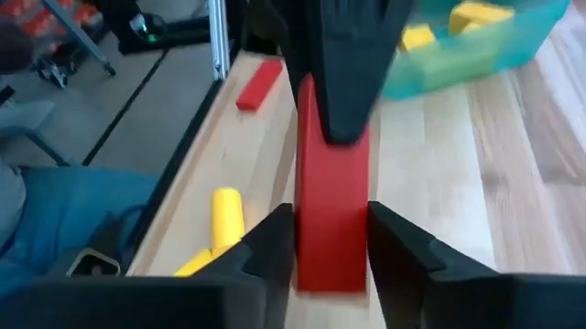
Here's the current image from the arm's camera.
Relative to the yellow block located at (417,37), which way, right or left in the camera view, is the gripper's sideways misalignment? left
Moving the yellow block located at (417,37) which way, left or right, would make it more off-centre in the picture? right
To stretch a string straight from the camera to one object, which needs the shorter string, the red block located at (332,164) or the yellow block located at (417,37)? the red block
